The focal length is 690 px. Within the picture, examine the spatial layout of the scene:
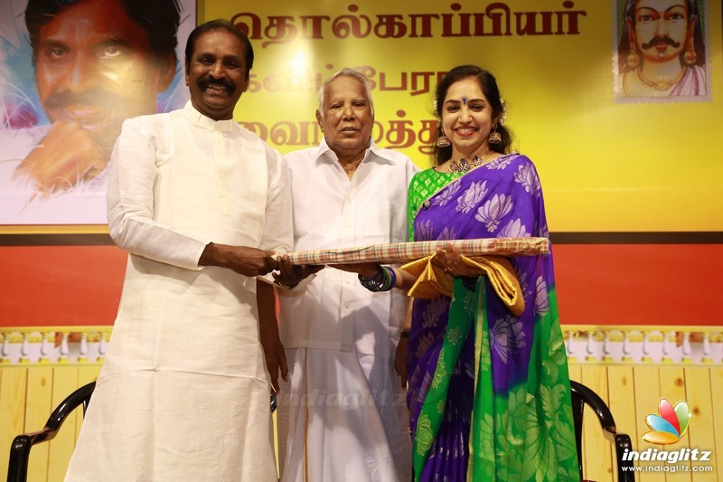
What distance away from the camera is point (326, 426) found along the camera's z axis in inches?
105

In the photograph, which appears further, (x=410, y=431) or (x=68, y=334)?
(x=68, y=334)

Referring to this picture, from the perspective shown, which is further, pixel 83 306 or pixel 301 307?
pixel 83 306

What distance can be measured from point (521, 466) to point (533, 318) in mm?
503

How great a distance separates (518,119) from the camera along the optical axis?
396cm

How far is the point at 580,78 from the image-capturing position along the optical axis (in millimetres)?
3973

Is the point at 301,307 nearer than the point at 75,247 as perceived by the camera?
Yes

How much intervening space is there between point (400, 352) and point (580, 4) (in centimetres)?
248

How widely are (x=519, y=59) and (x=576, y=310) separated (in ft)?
4.85

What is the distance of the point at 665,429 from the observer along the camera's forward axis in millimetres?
3816

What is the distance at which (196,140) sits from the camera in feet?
8.32

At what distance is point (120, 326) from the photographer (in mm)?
2311

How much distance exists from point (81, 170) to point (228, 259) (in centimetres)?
210

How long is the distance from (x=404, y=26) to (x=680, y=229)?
1.96 m

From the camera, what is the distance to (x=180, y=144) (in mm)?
2492

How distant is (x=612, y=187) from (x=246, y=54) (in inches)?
89.5

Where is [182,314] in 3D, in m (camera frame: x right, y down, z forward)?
(-0.60, 0.24, 2.30)

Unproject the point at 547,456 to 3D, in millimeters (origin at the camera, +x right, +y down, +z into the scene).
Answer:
(637, 738, 2363)

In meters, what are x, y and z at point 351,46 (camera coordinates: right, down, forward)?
(-0.06, -1.16, 4.10)

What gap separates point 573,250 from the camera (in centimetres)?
387

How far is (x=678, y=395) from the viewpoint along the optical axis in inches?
149
